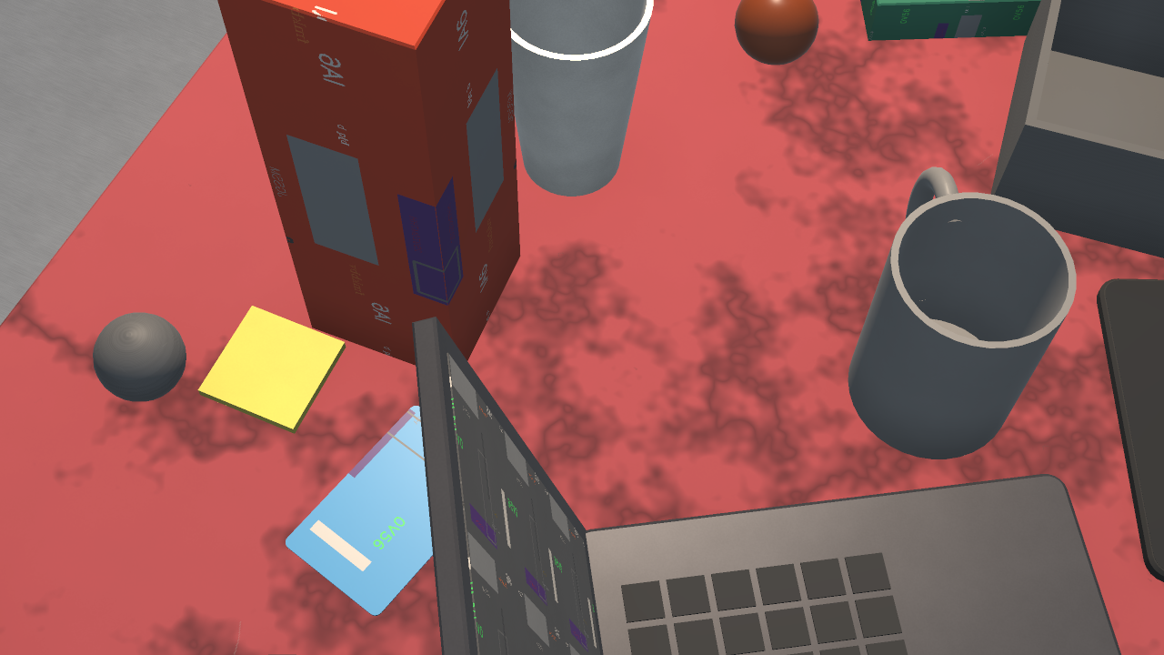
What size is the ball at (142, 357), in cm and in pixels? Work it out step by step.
Physical size ≈ 3.9 cm
Edge pixels: (93, 357), (185, 357)
Size in pixels = 185 - 93 = 92 px
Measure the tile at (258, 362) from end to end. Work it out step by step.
Physical size ≈ 4.9 cm
Edge pixels: (225, 349), (320, 388)
Size in pixels = sqrt((320 - 225)^2 + (388 - 349)^2) = 103 px
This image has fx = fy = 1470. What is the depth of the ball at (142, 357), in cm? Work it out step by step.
Depth = focal length * physical size / size in pixels = 1470 * 3.9 / 92 = 62.3 cm
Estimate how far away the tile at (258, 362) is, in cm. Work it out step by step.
Depth = focal length * physical size / size in pixels = 1470 * 4.9 / 103 = 69.9 cm
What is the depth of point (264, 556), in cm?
62.9
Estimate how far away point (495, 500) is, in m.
0.47
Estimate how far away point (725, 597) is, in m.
0.61
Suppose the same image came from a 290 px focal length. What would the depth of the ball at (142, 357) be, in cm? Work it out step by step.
Depth = focal length * physical size / size in pixels = 290 * 3.9 / 92 = 12.3 cm
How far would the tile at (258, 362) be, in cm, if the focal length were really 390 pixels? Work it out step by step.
Depth = focal length * physical size / size in pixels = 390 * 4.9 / 103 = 18.6 cm
